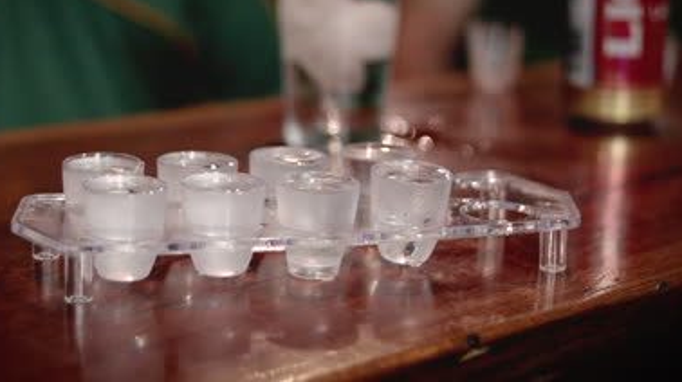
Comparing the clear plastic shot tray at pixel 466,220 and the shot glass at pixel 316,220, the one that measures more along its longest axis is the clear plastic shot tray.
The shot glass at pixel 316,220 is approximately 4 centimeters in width.
